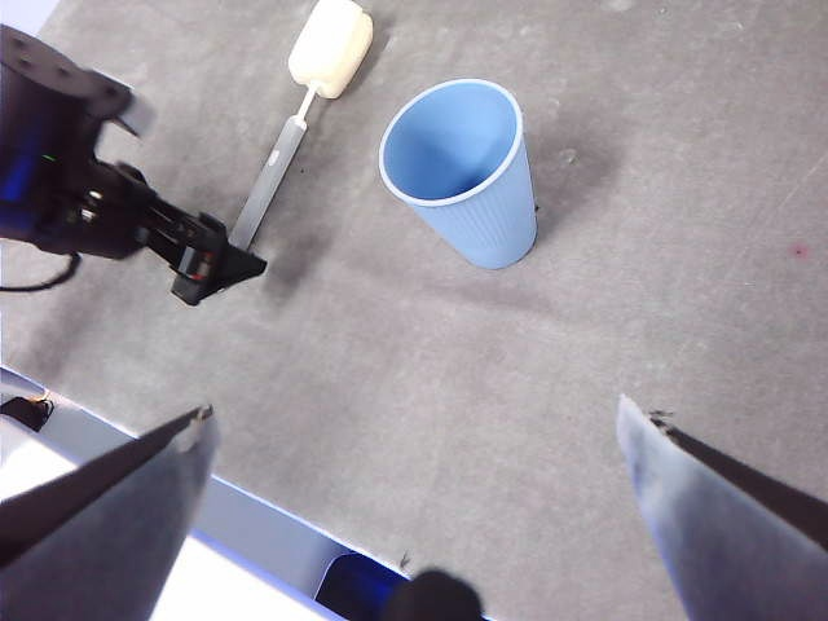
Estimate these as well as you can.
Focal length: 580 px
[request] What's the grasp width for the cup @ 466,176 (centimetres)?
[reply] The real width of the cup @ 466,176 is roughly 8.0 cm.
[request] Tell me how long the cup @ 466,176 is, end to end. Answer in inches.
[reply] Taking its longest dimension, the cup @ 466,176 measures about 4.5 in.
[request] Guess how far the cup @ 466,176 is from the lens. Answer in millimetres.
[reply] The cup @ 466,176 has a depth from the camera of 400 mm.
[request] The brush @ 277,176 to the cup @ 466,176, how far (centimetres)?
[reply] As the crow flies, the brush @ 277,176 to the cup @ 466,176 is 19.3 cm.
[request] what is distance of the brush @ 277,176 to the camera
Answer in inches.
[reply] In this image, the depth of the brush @ 277,176 is roughly 20.1 in.
